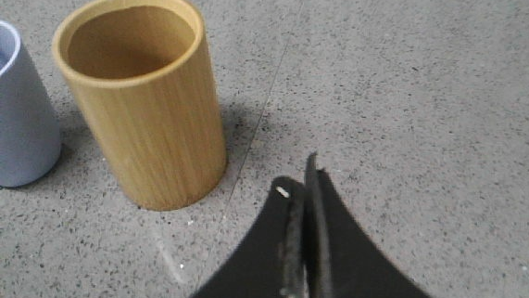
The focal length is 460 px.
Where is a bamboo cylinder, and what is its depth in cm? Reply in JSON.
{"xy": [131, 51], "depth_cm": 30.3}
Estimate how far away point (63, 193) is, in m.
0.330
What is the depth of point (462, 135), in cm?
36.6
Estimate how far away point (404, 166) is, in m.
0.346
